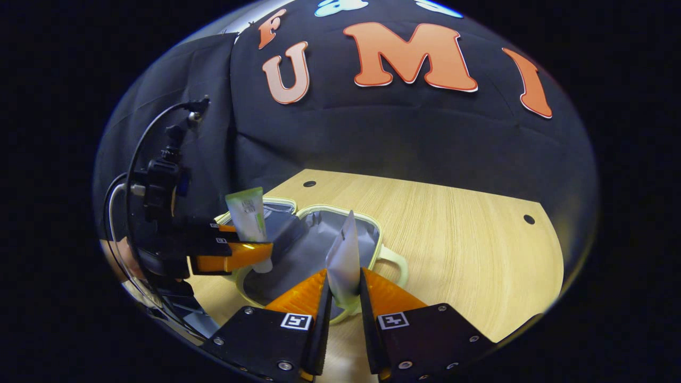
Between the spot at 447,284 and the spot at 427,132, the object deeper in the scene is the spot at 427,132.
In camera coordinates, the spot at 457,194 has a depth of 48.1 centimetres.
The spot at 430,174 has a depth from the camera of 54.2 centimetres.
Weighing the spot at 402,261 against the spot at 403,197 for camera distance, the nearer is the spot at 402,261.
Seen from the camera, the spot at 269,110 lies at a depth of 60.7 centimetres.
The distance of the spot at 447,284 from the spot at 402,261 is about 10.9 centimetres.
Measured in 3D, the distance from the spot at 427,132 to the spot at 403,197 is 24.4 centimetres.
